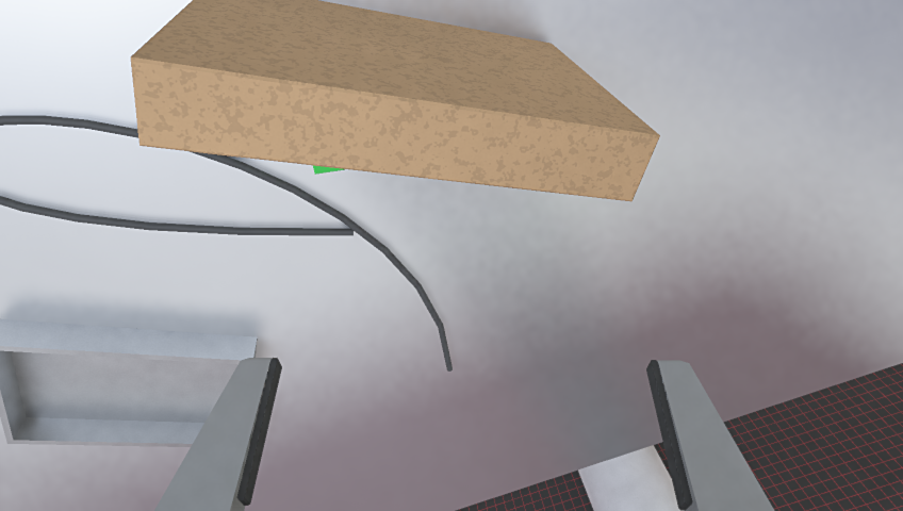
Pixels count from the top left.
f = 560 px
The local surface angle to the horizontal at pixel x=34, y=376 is 0°.
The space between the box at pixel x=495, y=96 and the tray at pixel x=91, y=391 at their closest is 6.9 inches.
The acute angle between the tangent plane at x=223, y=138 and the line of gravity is 90°.
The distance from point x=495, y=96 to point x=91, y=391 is 12.6 inches.
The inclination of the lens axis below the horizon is 54°.
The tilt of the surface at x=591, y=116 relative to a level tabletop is 90°.
